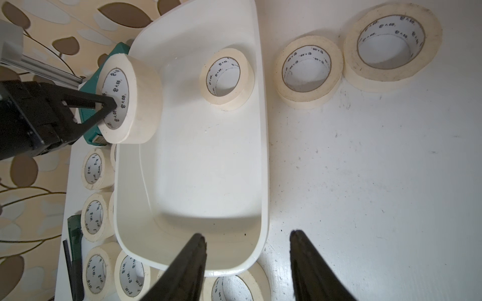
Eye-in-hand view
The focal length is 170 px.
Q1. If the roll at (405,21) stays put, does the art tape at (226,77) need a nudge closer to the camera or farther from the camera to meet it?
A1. closer

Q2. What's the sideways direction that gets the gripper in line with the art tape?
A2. left

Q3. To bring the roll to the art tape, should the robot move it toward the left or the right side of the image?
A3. left

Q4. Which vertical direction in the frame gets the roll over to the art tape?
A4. down

